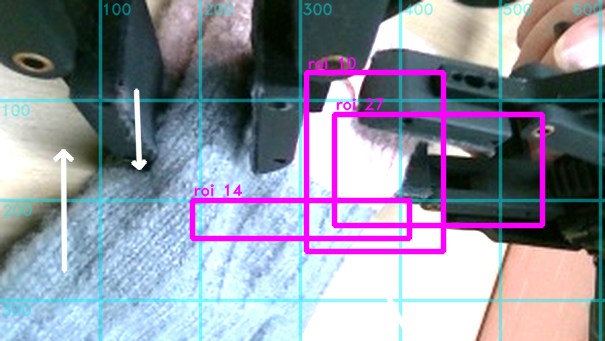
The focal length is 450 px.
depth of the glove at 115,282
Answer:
Around 0.084 metres
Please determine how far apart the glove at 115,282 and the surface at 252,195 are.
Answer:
Around 0.034 metres
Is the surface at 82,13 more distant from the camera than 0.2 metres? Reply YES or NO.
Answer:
NO
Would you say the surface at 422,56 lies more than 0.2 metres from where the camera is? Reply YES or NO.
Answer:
NO
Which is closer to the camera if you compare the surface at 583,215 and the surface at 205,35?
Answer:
The surface at 205,35
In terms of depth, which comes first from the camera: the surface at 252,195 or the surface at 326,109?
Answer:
The surface at 252,195
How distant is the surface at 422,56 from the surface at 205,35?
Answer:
Around 0.065 metres
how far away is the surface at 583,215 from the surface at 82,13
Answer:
Around 0.172 metres
